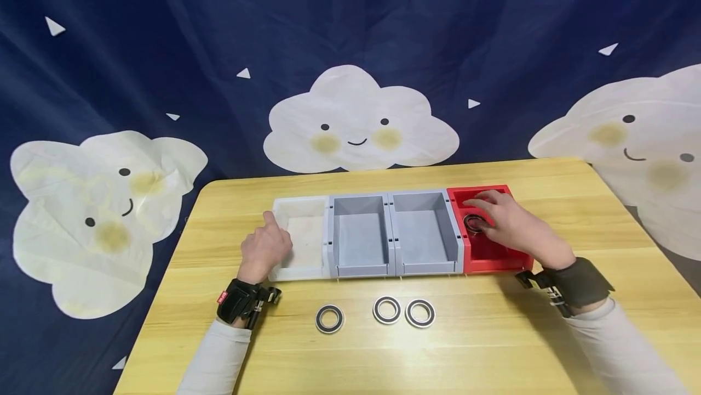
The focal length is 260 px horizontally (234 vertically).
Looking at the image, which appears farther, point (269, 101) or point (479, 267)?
point (269, 101)

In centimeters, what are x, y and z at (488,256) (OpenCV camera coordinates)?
(28.9, 13.8, 54.2)

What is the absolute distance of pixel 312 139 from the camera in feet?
1.98

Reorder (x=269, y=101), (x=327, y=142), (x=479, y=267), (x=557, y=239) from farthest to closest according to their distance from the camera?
1. (x=327, y=142)
2. (x=269, y=101)
3. (x=479, y=267)
4. (x=557, y=239)

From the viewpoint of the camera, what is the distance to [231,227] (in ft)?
1.99

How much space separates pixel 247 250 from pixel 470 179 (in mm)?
542

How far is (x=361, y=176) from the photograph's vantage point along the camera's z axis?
2.185 feet

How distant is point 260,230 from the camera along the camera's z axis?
48.4cm

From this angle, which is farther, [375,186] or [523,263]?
[375,186]

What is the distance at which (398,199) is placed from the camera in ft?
1.85

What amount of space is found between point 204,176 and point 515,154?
81.3cm

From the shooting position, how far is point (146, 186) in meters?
0.56

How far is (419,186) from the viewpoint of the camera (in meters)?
0.62

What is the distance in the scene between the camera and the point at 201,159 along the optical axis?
686mm

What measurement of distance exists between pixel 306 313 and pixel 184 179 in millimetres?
474

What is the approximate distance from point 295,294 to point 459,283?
314 millimetres

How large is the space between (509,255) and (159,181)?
0.77m

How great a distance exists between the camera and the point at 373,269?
0.48 m

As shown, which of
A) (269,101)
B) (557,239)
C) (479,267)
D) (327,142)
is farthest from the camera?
(327,142)

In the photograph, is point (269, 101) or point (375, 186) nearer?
point (269, 101)

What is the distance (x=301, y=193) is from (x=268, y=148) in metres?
0.14

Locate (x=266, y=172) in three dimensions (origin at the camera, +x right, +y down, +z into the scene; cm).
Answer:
(-23.0, -7.4, 69.3)

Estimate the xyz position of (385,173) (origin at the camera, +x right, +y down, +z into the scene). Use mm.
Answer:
(87, -68, 674)
